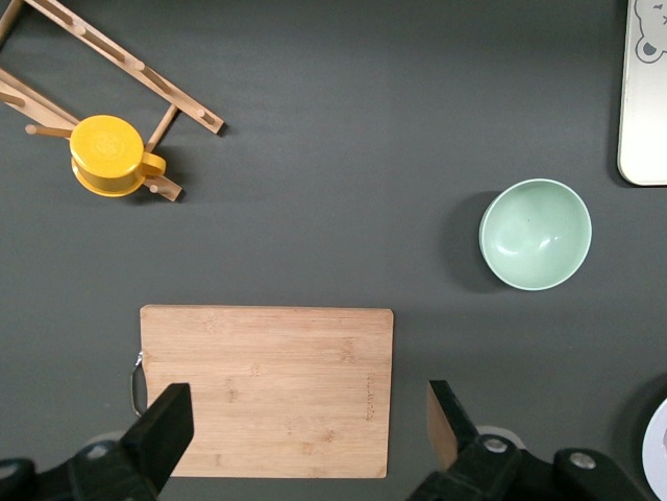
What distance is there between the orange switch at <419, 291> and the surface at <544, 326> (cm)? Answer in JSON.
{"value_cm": null}
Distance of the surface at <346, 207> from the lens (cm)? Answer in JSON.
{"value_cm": 52.4}
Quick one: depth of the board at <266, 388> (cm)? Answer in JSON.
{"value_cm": 54.0}
